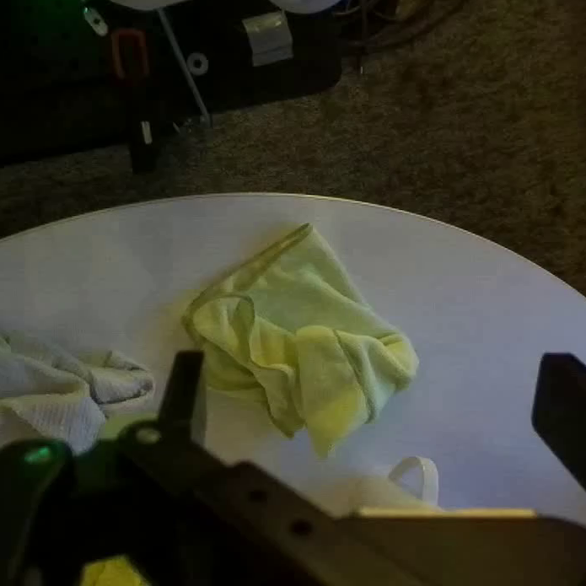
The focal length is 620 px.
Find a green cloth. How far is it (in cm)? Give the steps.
Position in the image: (304, 342)
Edges: (230, 270), (360, 426)
Size in pixels = sqrt((360 - 230)**2 + (426 - 270)**2) = 203 px
Real size ~ 19.3 cm
Depth = focal length * real size / size in pixels = 620 * 19.3 / 203 = 58.9 cm
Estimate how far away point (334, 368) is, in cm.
57.5
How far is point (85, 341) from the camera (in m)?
0.59
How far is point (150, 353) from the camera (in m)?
0.60
